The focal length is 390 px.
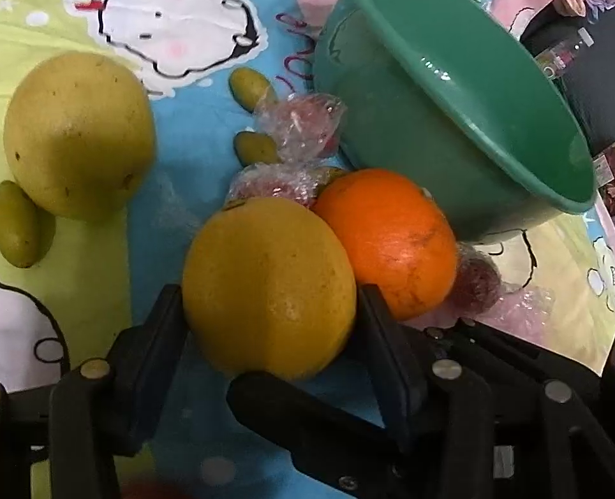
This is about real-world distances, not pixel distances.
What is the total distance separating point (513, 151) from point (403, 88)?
18.7 cm

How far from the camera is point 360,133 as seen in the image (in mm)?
175

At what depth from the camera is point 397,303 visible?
13.3cm

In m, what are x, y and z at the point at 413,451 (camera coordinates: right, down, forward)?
(0.024, 0.045, 0.076)

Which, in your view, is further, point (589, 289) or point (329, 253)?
point (589, 289)

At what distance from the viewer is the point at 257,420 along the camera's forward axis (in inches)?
3.68

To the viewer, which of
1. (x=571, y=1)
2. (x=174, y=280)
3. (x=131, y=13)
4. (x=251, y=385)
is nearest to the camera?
(x=251, y=385)

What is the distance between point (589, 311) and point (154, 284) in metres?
0.36

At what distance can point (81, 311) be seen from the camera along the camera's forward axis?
11.5cm

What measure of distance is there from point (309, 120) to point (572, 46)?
763 mm

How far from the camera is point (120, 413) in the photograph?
2.76 inches

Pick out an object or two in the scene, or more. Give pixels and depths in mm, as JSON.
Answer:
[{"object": "big green-yellow fruit", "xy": [78, 133], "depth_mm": 95}, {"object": "orange", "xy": [387, 241], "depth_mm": 129}, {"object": "green bowl", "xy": [377, 136], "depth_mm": 168}, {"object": "yellow citrus", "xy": [269, 289], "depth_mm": 96}]

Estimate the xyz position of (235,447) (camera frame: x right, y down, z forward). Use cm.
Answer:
(-2.3, 6.8, 11.9)

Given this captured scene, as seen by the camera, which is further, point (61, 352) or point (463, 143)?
point (463, 143)

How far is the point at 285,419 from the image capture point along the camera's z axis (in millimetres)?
90

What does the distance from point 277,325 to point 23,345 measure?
8.5 cm

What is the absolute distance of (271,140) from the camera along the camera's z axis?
0.17 meters

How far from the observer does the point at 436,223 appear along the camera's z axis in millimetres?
138
